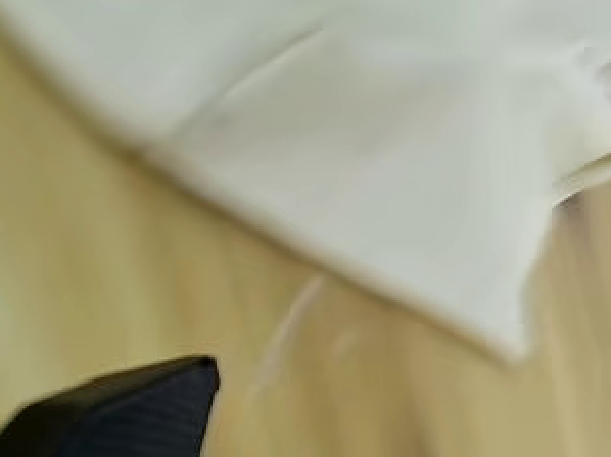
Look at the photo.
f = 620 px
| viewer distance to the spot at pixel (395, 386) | 17.5 cm |
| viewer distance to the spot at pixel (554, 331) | 22.5 cm |
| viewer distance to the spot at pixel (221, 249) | 14.9 cm |
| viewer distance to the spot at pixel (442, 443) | 18.2 cm |
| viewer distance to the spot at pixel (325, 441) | 15.7 cm |
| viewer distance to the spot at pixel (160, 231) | 14.2 cm |
